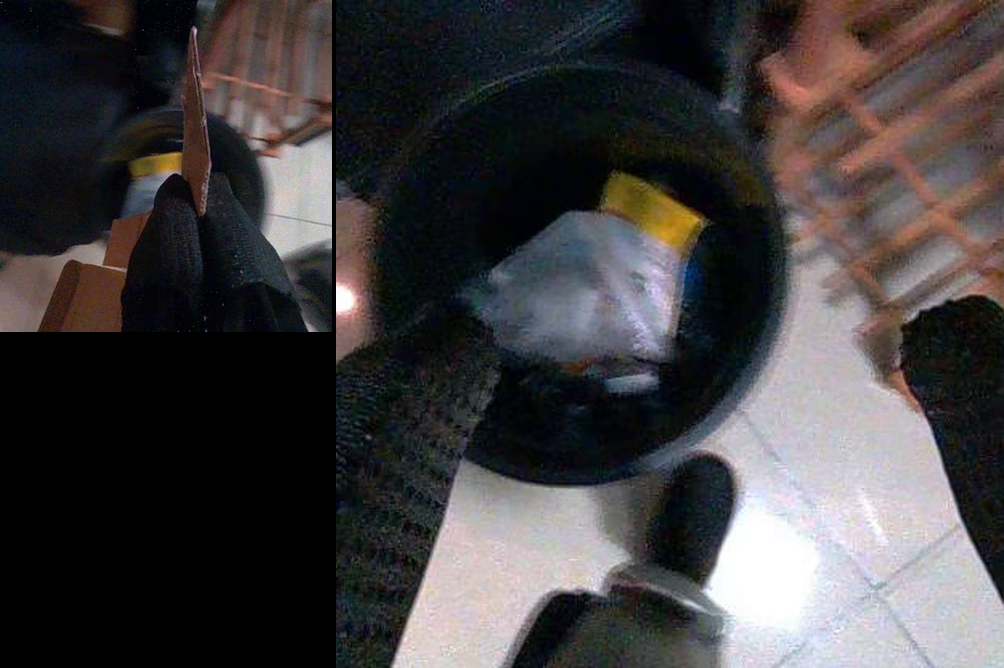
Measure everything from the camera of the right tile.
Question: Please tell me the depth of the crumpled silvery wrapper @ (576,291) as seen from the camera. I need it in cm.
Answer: about 50.5 cm

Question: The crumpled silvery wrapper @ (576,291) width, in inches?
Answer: about 4.6 in

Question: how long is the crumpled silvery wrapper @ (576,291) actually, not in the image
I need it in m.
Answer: about 0.169 m

